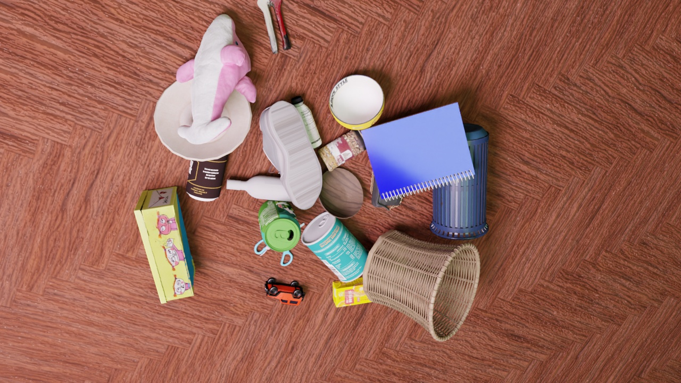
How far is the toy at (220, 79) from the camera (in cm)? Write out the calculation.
Edge pixels: (214, 19), (217, 137)
Real span across the line of sight: about 22.8 cm
Span in the image = sqrt((217 - 214)^2 + (137 - 19)^2) = 118 px
Focal length: about 490 px
Depth = focal length * real span / span in the image = 490 * 22.8 / 118 = 94.7 cm
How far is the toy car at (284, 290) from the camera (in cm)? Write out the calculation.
Edge pixels: (264, 288), (305, 294)
Real span across the line of sight: about 10.0 cm
Span in the image = sqrt((305 - 264)^2 + (294 - 288)^2) = 41 px
Depth = focal length * real span / span in the image = 490 * 10.0 / 41 = 119.5 cm
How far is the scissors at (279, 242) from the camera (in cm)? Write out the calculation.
Edge pixels: (298, 225), (280, 264)
Real span across the line of sight: about 10.3 cm
Span in the image = sqrt((298 - 280)^2 + (264 - 225)^2) = 43 px
Depth = focal length * real span / span in the image = 490 * 10.3 / 43 = 117.4 cm
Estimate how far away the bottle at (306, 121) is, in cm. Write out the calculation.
Edge pixels: (296, 96), (320, 146)
Real span across the line of sight: about 12.0 cm
Span in the image = sqrt((320 - 296)^2 + (146 - 96)^2) = 55 px
Depth = focal length * real span / span in the image = 490 * 12.0 / 55 = 106.9 cm
